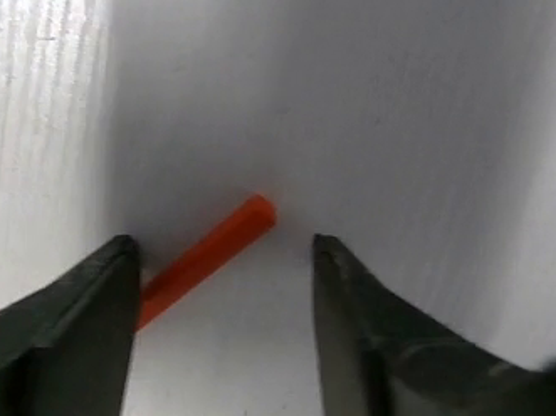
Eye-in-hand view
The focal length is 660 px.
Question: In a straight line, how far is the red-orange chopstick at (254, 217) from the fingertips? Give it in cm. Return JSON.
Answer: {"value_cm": 1.2}

